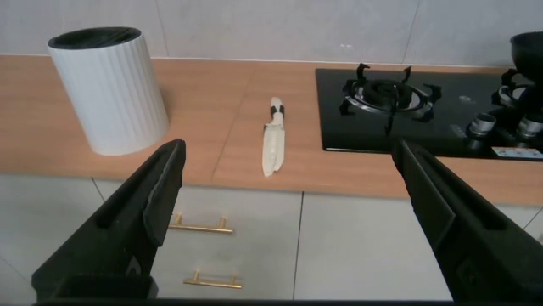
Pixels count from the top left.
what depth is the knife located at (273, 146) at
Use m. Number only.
0.524
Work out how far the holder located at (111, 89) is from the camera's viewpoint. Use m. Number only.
0.445
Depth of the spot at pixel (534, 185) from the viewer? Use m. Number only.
0.460
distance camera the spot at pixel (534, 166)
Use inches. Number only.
19.5
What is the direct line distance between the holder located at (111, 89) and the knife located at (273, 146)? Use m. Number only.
0.289
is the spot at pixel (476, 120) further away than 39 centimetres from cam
Yep.
